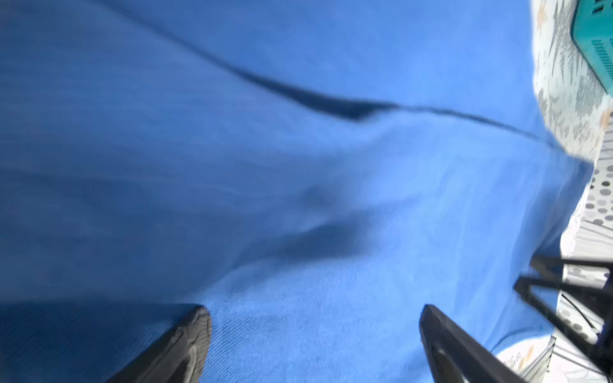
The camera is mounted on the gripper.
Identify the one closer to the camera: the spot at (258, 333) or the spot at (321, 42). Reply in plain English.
The spot at (321, 42), it seems.
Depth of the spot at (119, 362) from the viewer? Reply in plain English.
About 82mm from the camera.
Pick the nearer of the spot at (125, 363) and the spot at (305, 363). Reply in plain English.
the spot at (125, 363)
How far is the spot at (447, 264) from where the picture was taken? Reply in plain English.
Close to 156mm.
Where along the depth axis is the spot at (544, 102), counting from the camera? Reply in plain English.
Looks like 246mm.
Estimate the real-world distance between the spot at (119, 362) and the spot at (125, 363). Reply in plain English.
~2mm
